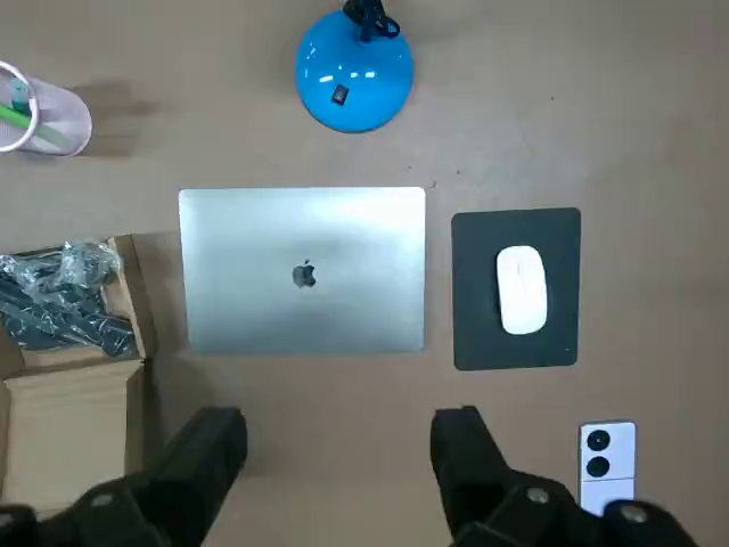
What is the Euclidean distance between the cardboard box at x=71, y=405 and the blue lamp at x=353, y=66?
=> Best guess: 534 millimeters.
What is the Euclidean distance between the surface at x=183, y=129 and the surface at x=522, y=244?
=> Best guess: 442 millimeters.
What is the Euclidean distance between the surface at x=381, y=94 and the surface at x=383, y=288?
=> Best guess: 235 millimeters.
What is the Euclidean distance between the surface at x=127, y=416 and the surface at x=553, y=475?
=> Best guess: 555 millimeters.
Estimate how far from the lens the surface at x=553, y=475 is.
=> The surface at x=553, y=475 sits about 608 millimeters away.
